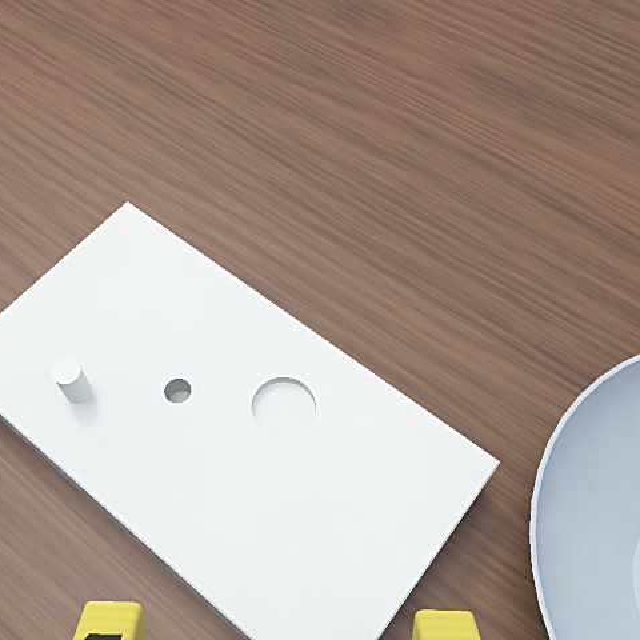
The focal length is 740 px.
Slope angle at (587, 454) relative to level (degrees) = 40°
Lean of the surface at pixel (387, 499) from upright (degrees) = 90°
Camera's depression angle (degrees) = 61°
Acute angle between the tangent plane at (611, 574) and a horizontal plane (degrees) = 30°
